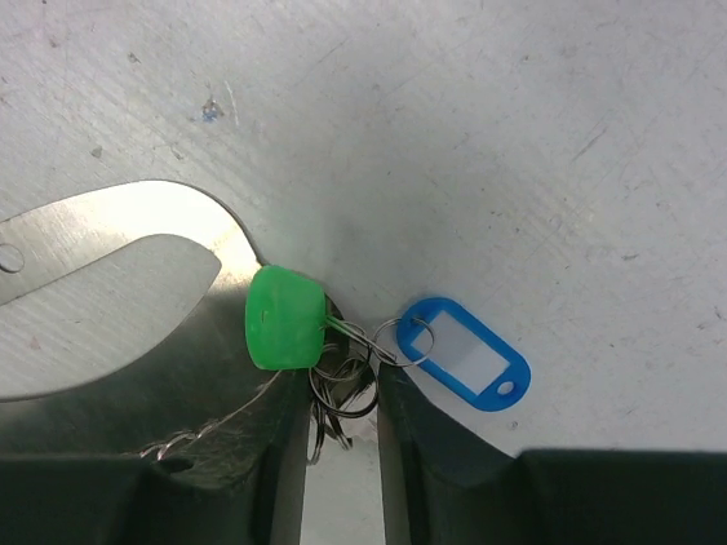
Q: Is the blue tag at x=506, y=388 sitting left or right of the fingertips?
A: right
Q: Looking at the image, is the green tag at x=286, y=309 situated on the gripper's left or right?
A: left
